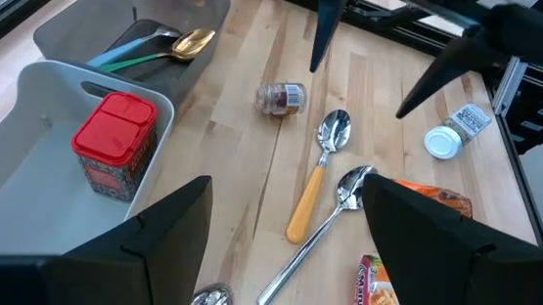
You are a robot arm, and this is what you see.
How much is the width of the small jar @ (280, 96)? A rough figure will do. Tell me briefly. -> My estimate is 0.04 metres.
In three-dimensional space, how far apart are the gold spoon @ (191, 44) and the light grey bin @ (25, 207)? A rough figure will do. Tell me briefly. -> The distance is about 0.26 metres.
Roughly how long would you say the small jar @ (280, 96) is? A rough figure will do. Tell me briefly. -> 0.07 metres, roughly.
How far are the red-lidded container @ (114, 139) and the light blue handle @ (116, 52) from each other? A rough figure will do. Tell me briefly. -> My estimate is 0.19 metres.
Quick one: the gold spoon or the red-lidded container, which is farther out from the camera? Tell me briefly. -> That's the gold spoon.
